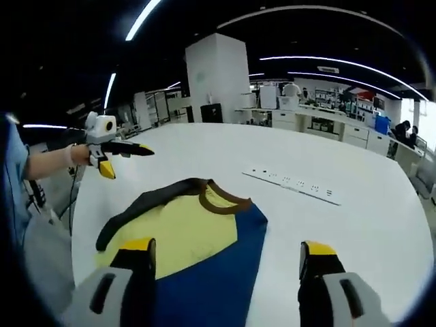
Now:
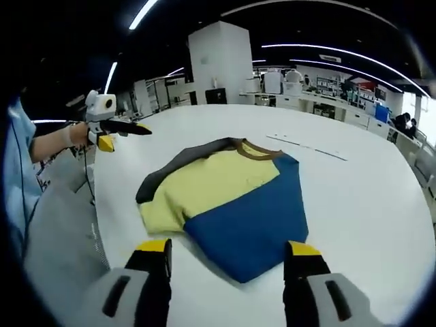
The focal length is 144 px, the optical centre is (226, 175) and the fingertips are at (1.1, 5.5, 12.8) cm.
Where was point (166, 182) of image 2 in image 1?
[119, 234]
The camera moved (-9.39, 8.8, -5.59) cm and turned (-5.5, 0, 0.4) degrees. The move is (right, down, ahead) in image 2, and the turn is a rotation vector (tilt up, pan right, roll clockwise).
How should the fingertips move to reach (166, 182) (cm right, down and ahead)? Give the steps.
Same point in image 1: (119, 234)
Lens distortion: too large to triangulate
Depth by eye ≈ 27.6 cm
Right of the camera ≈ -12.2 cm
Down from the camera ≈ 1.6 cm
Offset = (right, down, depth) - fingertips = (-12.2, 1.6, 27.6) - (1.1, 5.5, 12.8) = (-13.3, -3.9, 14.8) cm
Is that point where the fingertips would close? no
